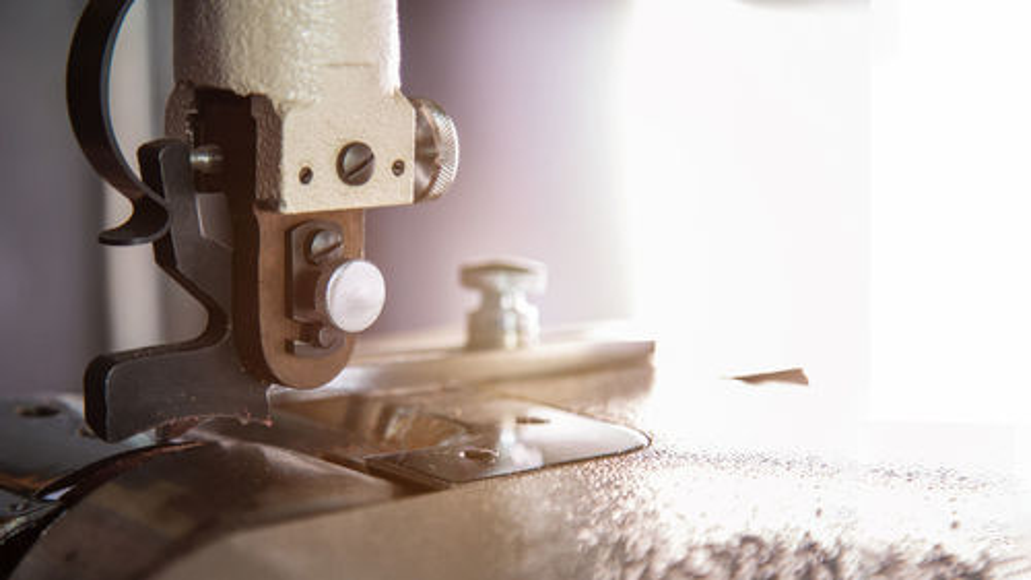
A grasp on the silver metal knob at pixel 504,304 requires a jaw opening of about 1.8 centimeters.
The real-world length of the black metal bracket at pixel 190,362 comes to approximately 4.5 centimeters.
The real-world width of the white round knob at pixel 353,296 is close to 1.2 centimeters.
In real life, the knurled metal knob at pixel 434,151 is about 1.7 centimeters long.
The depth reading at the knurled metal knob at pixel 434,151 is 32.0 centimeters.
